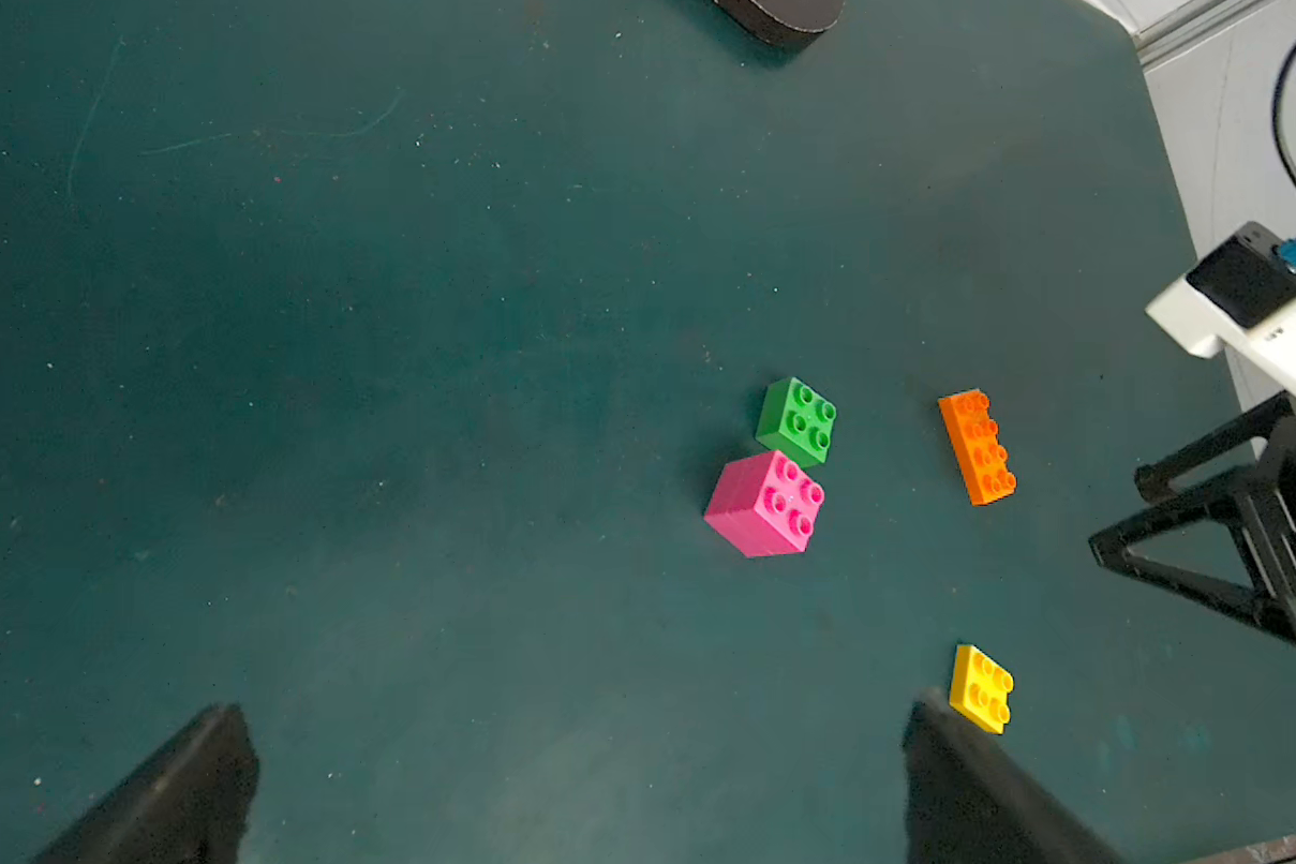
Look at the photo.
Estimate the tall pink brick at (763, 504)'s real width, not how big it looks in the image. In cm, please.
4.5 centimetres
How far does the camera sit from the tall pink brick at (763, 504) (cm)?
31.4 centimetres
